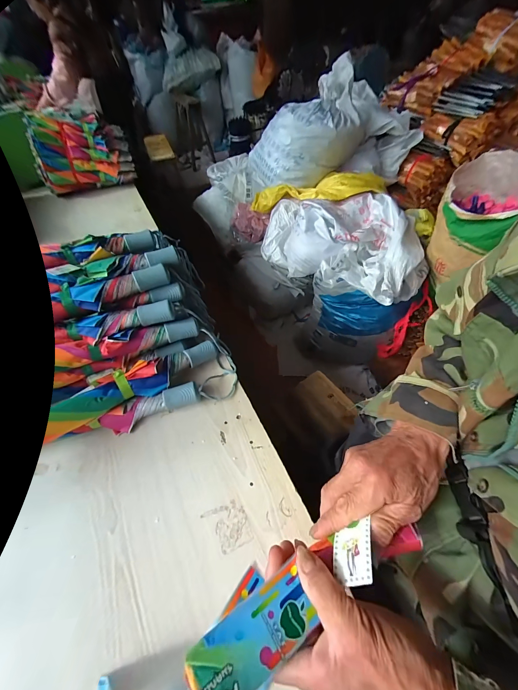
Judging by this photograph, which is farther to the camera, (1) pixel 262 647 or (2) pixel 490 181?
(2) pixel 490 181

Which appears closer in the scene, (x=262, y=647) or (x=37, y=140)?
(x=262, y=647)

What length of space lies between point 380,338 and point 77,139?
1.402 meters

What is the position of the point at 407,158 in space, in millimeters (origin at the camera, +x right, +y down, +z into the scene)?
(831, -1044, 1503)

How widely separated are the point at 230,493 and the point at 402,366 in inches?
40.25

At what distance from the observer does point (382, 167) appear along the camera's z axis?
1525 mm

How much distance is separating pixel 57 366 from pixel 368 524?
48.2 centimetres

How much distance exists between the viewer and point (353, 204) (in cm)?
123.8

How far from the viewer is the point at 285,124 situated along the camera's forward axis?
4.283 ft

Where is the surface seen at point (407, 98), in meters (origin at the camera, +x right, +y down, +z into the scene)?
(0.843, -1.396, 1.525)

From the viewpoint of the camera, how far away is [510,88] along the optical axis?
130.0 cm

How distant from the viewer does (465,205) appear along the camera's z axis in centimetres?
112.9

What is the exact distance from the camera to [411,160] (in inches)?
59.63

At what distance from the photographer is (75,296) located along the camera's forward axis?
432 millimetres

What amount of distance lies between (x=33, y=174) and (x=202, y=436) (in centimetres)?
116.4

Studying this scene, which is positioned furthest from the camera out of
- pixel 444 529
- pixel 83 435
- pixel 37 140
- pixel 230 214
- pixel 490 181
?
pixel 230 214

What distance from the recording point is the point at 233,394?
19.20 inches

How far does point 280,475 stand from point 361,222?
3.951ft

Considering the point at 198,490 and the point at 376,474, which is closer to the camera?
the point at 376,474

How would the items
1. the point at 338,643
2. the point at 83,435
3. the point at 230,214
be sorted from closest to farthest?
the point at 338,643
the point at 83,435
the point at 230,214

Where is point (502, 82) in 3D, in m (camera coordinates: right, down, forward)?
(1.205, -1.299, 1.332)

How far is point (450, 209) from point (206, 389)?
1.020 metres

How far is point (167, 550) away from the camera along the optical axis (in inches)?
13.91
